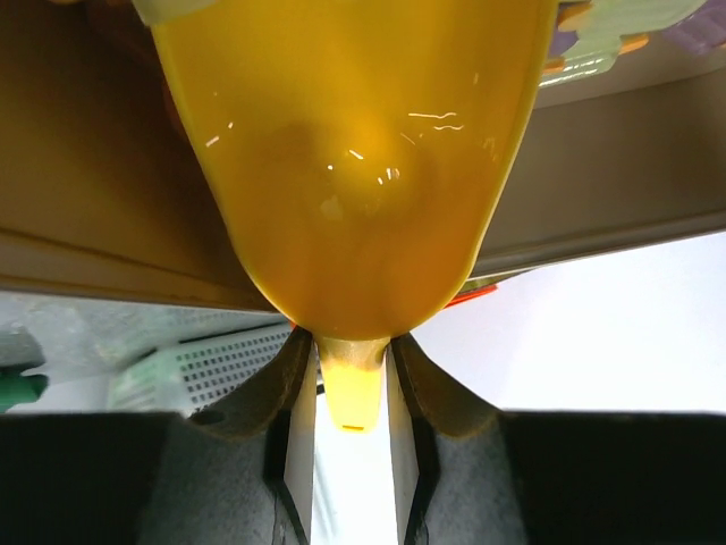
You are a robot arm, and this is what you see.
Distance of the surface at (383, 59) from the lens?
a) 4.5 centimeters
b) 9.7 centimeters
b
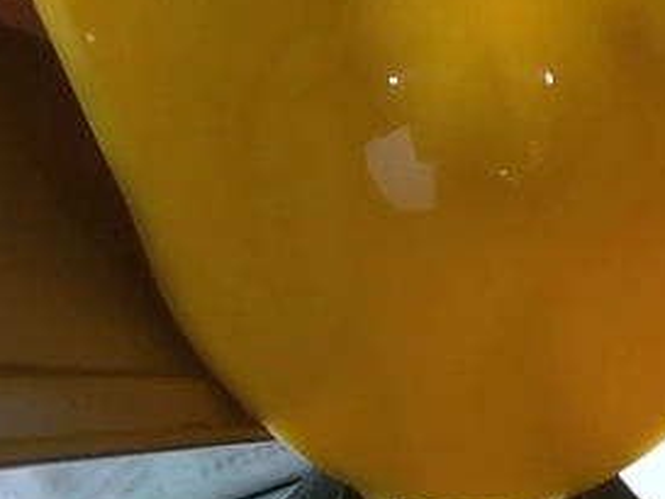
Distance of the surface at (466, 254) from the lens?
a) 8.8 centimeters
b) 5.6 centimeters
a
